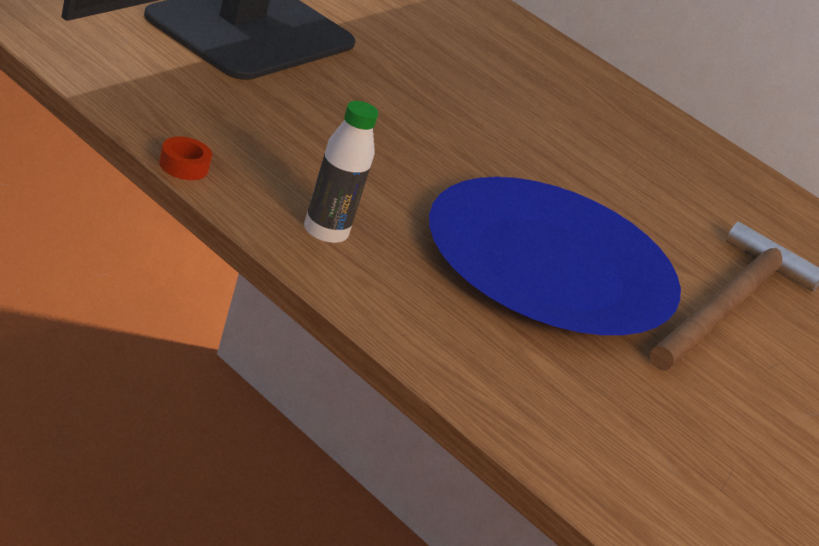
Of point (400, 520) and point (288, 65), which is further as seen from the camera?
point (400, 520)

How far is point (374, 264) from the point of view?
4.744 feet

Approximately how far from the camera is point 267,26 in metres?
1.77

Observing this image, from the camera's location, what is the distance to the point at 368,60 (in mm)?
1799

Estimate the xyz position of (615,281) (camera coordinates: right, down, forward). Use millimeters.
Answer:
(211, 9, 1538)

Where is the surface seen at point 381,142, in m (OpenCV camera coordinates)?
(-0.030, -0.144, 1.646)

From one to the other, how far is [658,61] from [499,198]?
46.3 cm

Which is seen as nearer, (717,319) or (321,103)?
(717,319)

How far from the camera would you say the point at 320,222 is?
1444 mm

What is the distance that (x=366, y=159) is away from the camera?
1.41 metres

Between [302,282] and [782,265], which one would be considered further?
[782,265]

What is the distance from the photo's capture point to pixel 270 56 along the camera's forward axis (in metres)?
1.71

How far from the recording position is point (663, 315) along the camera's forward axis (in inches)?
58.42

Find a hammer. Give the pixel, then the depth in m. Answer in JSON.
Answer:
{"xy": [735, 292], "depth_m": 1.548}

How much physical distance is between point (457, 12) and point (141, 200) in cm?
124.3

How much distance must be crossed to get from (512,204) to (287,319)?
1035 mm

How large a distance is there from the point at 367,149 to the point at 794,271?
529mm

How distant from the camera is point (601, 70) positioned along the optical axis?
1.97 metres
